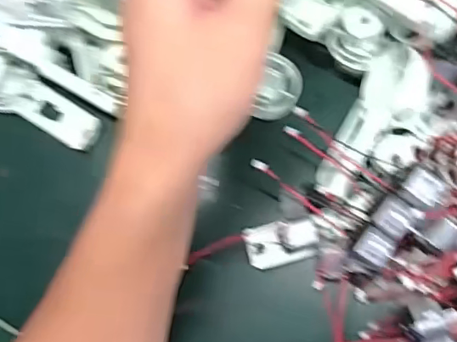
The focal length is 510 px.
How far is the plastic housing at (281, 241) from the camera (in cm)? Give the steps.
Opposite edges: (245, 252), (318, 233)
True span: about 4.7 cm
Span in the image = sqrt((318 - 245)^2 + (252 - 233)^2) = 75 px
Distance from the camera = focal length * true span / span in the image = 510 * 4.7 / 75 = 32.0 cm
